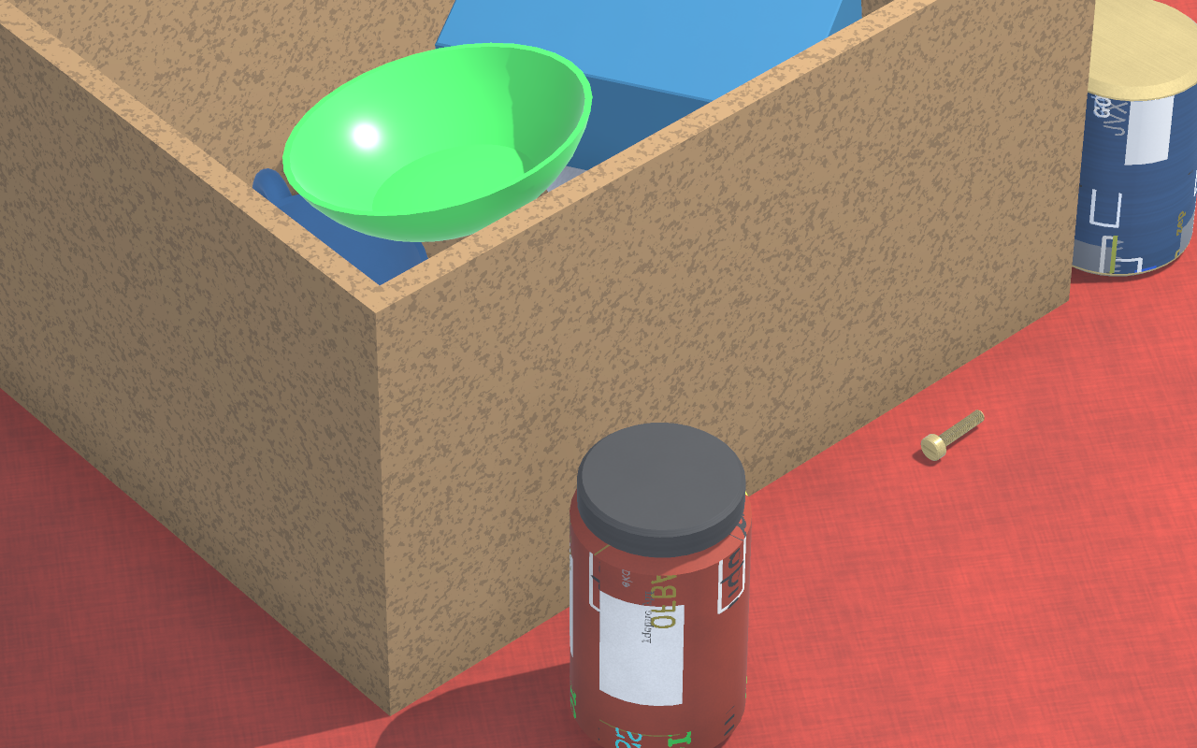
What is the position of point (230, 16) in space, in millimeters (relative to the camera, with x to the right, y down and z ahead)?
(-164, -159, 2156)

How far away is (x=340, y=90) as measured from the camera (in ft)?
6.70

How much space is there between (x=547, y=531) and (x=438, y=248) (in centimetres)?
25.0

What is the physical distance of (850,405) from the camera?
6.953ft

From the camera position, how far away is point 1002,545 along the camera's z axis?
2.08m

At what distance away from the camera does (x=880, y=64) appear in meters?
2.00

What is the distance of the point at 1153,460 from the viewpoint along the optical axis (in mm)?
2119

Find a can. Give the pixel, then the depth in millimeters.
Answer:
[1138, 140], 2155 millimeters

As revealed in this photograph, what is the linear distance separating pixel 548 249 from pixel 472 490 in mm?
112

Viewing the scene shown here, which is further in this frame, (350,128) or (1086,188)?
(1086,188)

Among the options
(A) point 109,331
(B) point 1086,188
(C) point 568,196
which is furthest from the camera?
(B) point 1086,188

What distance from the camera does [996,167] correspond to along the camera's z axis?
210.1 cm

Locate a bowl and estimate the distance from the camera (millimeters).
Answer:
[439,140], 2048 millimeters

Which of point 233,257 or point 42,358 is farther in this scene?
point 42,358

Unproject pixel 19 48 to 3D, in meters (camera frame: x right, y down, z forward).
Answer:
(-0.238, -0.134, 1.987)

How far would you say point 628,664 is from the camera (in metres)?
1.94

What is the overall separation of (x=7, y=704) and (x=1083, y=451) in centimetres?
48.4

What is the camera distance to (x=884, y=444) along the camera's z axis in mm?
2127

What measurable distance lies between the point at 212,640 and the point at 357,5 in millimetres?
337
